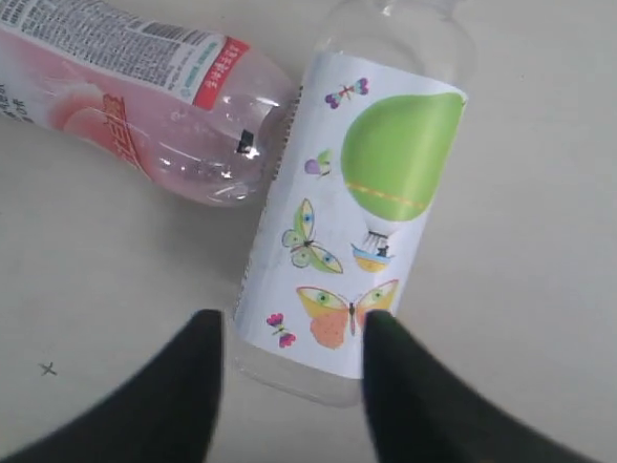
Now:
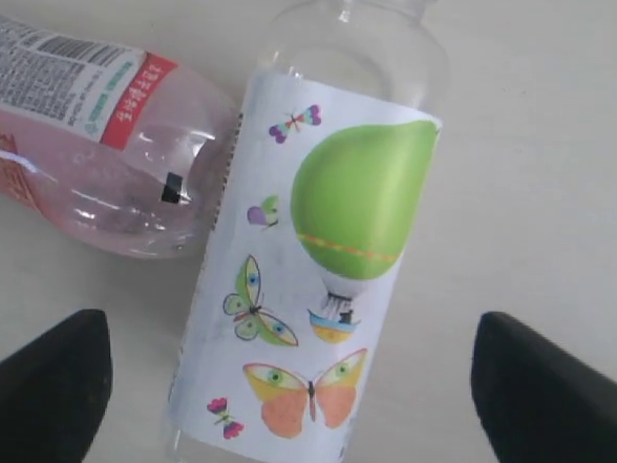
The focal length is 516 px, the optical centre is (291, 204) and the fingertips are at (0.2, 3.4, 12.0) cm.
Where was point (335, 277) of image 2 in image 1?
[375, 218]
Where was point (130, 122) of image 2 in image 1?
[216, 89]
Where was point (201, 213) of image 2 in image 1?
[264, 168]
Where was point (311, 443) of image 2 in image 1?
[350, 353]
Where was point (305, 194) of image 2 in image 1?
[353, 150]
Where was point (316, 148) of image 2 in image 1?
[363, 113]
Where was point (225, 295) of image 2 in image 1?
[283, 231]
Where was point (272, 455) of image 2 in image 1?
[318, 362]
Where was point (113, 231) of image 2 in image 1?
[195, 180]
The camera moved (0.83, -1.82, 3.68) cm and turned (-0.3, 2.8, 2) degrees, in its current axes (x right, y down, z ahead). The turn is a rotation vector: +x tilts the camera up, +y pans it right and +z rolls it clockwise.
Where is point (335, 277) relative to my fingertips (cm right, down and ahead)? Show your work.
Same point in image 1: (375, 218)
Lens distortion: small
With the camera's turn undone = (375, 218) rotated by (0.3, -2.8, -2) degrees = (350, 213)
Shift in y = 213 − 277 = -64 px
Pixels from centre = 213 − 204 = 9 px
Depth = (focal length × move down − pixels from centre × move ahead) / shift = (516 × (-1.82) − 9 × 3.68) / (-64) = (-939.12 − 33.12) / (-64) = -972.24 / (-64) = 15.2 cm
Right of the camera = (x − centre x) × depth / focal length = (335 − 291) × 15.2 / 516 = 1.3 cm
Down from the camera = (y − centre y) × depth / focal length = (277 − 204) × 15.2 / 516 = 2.2 cm
From the fingertips = (right, down, depth) − fingertips = (1.3, 2.2, 15.2) − (0.2, 3.4, 12.0) = (1.1, -1.2, 3.2) cm
Would the fingertips close on that exact spot? no
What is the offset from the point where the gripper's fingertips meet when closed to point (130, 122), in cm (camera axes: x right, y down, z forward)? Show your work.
Same point in image 1: (216, 89)
Lens distortion: small
With the camera's turn undone = (216, 89) rotated by (0.3, -2.8, -2) degrees = (186, 88)
Shift in x = 186 − 130 = 56 px
Pixels from centre = 186 − 291 = -105 px
Depth = (focal length × move right − pixels from centre × move ahead) / shift = (516 × 0.83 − (-105) × 3.68) / 56 = (428.28 − (-386.4)) / 56 = 814.68 / 56 = 14.5 cm
Right of the camera = (x − centre x) × depth / focal length = (130 − 291) × 14.5 / 516 = -4.5 cm
Down from the camera = (y − centre y) × depth / focal length = (122 − 204) × 14.5 / 516 = -2.3 cm
From the fingertips = (right, down, depth) − fingertips = (-4.5, -2.3, 14.5) − (0.2, 3.4, 12.0) = (-4.7, -5.7, 2.5) cm
Would the fingertips close on that exact spot? no
